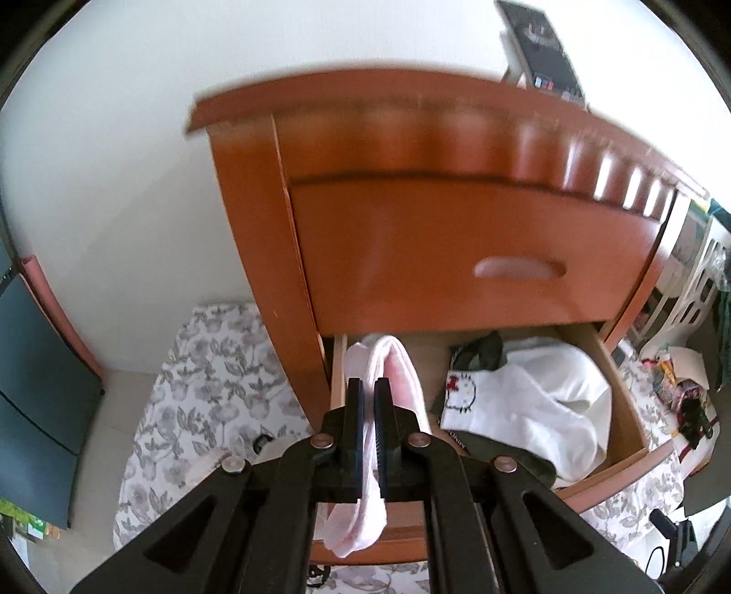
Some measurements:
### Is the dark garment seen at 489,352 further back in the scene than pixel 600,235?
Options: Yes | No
Yes

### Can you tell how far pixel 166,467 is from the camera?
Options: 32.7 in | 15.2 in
15.2 in

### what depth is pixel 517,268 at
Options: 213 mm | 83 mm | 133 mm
213 mm

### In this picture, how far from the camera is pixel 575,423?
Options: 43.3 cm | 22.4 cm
22.4 cm

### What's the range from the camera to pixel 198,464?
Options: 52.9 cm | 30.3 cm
30.3 cm

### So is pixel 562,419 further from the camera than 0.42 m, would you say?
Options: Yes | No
No

